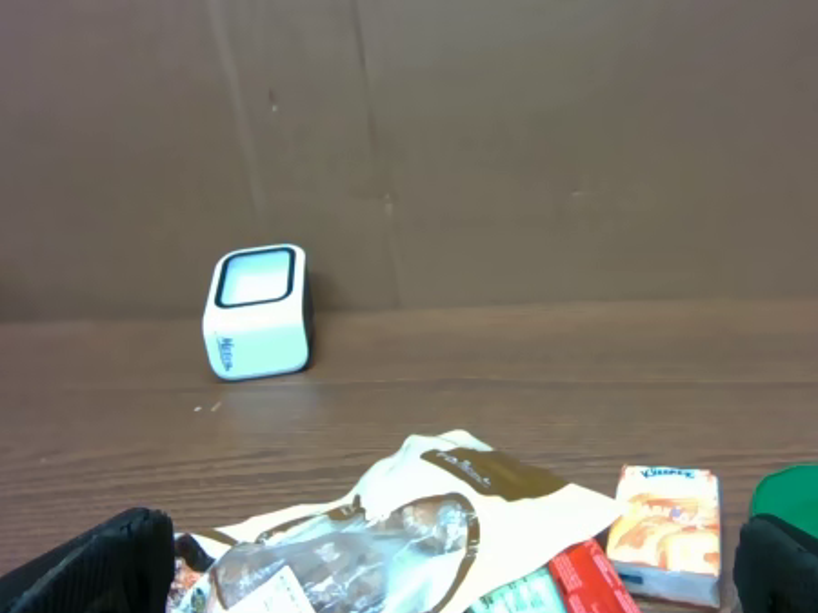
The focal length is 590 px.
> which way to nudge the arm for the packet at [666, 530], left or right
Right, I think.
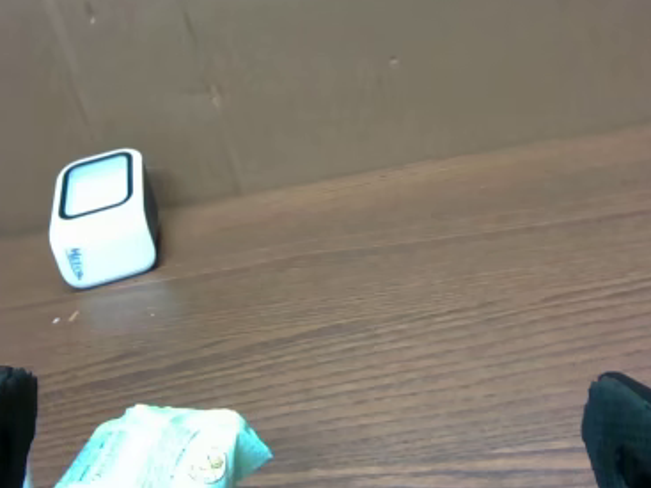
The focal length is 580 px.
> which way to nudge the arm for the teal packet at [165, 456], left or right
Left, I think.
